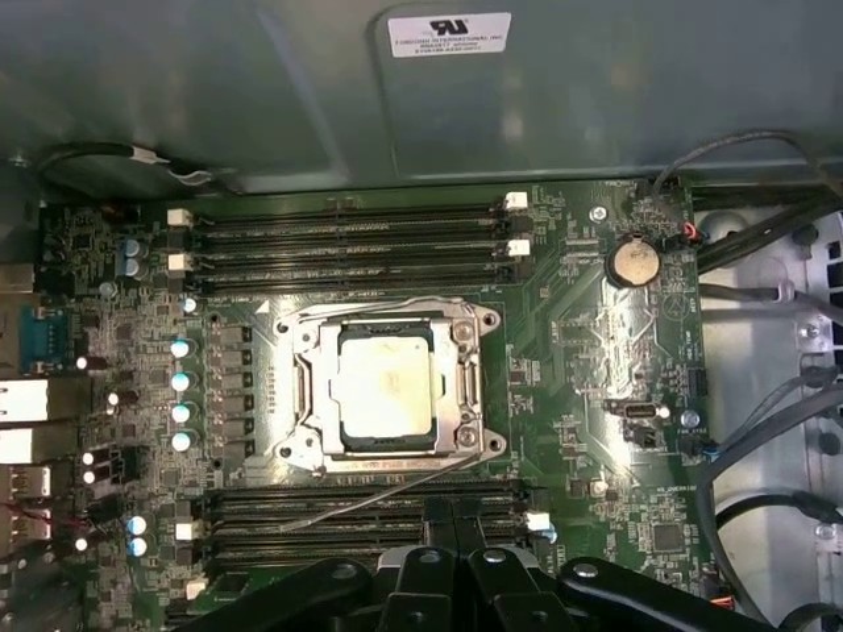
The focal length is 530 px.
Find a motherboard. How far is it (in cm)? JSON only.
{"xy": [287, 356], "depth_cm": 23.8}
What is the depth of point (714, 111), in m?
0.18
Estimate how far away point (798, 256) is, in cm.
25.3
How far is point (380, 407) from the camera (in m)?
0.23
